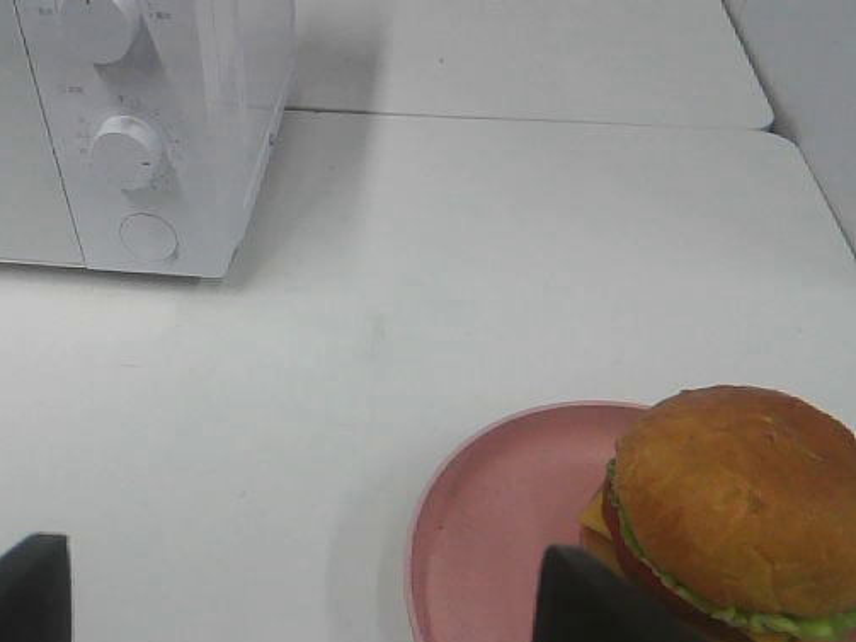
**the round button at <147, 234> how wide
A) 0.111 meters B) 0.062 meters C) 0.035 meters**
C)

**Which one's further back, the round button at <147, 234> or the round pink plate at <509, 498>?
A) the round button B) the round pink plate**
A)

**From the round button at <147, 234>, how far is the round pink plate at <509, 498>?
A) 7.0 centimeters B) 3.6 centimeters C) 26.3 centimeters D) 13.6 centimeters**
C)

